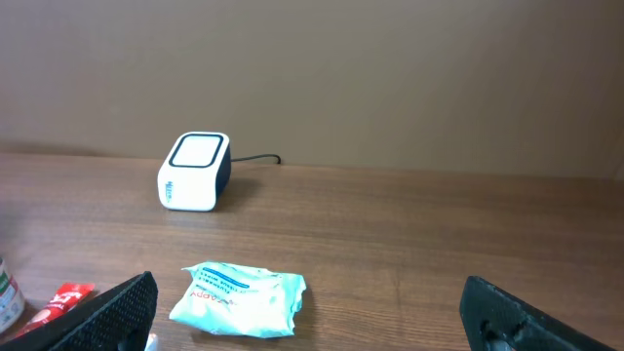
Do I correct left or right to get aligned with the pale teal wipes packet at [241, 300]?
Left.

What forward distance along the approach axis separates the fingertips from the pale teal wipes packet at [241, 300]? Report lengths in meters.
Around 0.141 m.

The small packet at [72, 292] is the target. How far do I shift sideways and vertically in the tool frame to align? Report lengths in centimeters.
Left 24.0 cm / down 16.9 cm.

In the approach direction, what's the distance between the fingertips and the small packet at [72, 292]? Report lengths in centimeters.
Around 16.4 cm.

